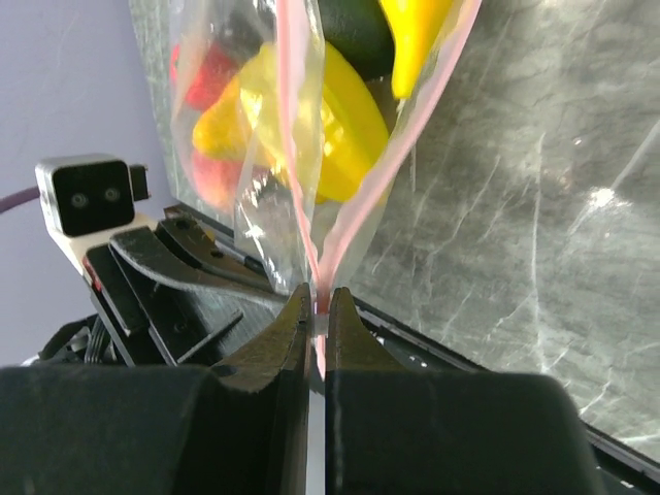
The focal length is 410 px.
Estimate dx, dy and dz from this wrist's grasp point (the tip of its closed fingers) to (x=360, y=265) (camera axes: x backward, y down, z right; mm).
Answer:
(-180, -2, 24)

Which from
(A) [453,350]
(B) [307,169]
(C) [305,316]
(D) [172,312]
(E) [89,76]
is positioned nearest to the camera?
(C) [305,316]

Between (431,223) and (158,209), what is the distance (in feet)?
1.877

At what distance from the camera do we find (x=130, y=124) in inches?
24.37

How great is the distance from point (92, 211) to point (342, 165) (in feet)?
0.498

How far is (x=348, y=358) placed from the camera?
0.082 metres

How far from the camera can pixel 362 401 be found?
34 mm

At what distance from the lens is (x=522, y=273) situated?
0.722ft

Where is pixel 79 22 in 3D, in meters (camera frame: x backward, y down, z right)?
(-0.547, -0.305, -0.352)

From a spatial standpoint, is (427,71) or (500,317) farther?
(500,317)

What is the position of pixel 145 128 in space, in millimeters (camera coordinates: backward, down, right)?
(-634, -184, -302)

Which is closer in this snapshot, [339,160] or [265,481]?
[265,481]

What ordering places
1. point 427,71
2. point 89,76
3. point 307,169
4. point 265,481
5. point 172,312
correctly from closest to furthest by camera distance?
point 265,481
point 307,169
point 427,71
point 172,312
point 89,76

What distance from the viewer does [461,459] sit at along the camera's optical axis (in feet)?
0.097

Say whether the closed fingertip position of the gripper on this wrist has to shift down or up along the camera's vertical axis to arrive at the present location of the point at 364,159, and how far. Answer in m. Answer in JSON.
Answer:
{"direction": "up", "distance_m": 0.059}

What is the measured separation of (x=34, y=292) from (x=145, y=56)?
386 mm

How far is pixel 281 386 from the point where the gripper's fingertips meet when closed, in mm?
78

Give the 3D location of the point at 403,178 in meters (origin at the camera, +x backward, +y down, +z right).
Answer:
(-0.265, -0.043, 0.043)

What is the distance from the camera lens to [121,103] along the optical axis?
60.3cm

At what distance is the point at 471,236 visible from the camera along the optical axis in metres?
0.238

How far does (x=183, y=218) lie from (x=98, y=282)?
0.191 ft

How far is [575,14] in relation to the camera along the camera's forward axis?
0.542 feet

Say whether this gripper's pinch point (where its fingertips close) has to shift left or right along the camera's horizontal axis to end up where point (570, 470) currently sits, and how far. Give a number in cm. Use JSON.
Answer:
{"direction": "right", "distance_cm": 2.2}

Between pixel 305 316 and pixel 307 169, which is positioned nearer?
pixel 305 316

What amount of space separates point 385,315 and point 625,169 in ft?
0.649

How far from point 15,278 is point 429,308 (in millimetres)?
611

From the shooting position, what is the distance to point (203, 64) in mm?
247
